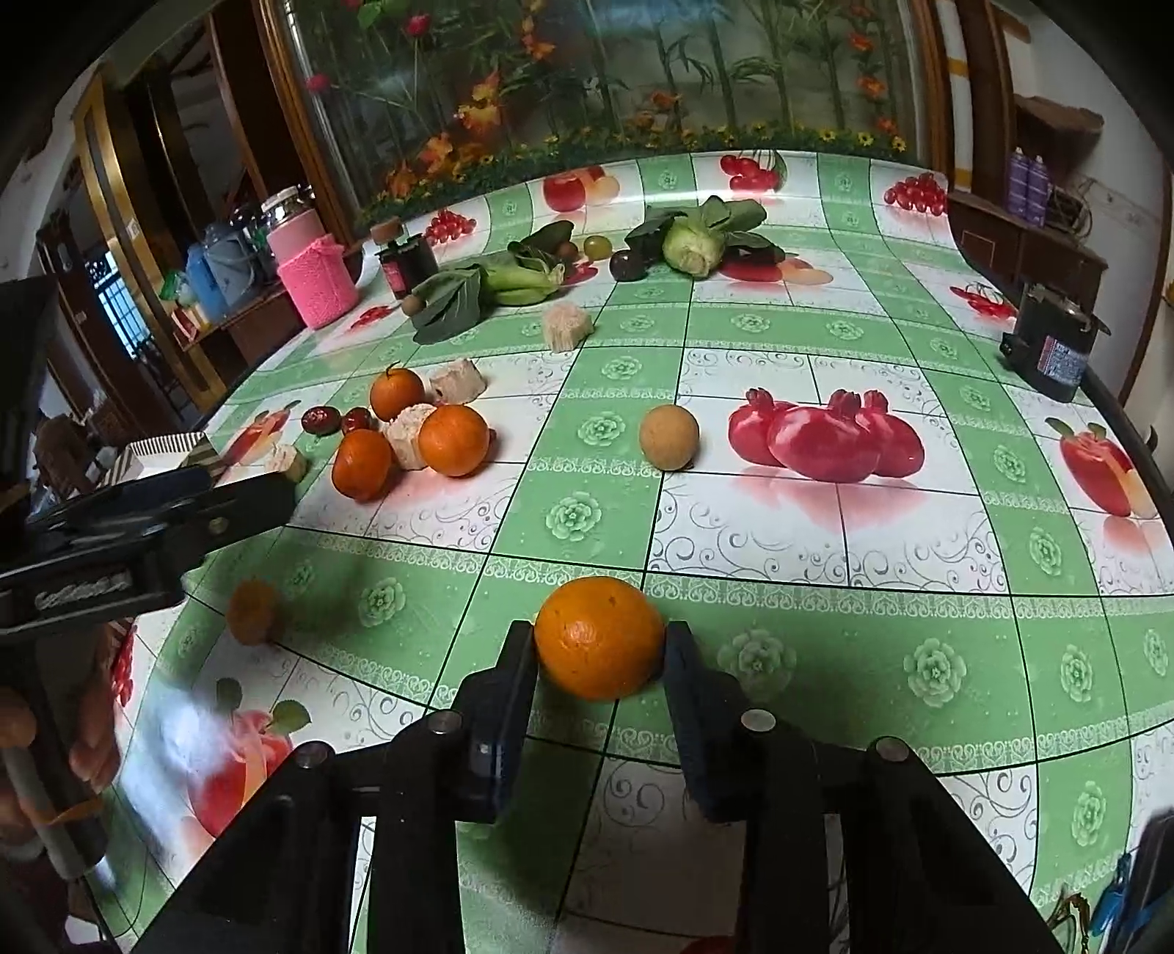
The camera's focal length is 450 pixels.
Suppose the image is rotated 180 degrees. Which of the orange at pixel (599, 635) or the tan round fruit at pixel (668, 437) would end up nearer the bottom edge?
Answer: The tan round fruit.
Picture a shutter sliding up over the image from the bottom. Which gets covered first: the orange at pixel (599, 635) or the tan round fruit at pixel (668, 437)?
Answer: The orange.
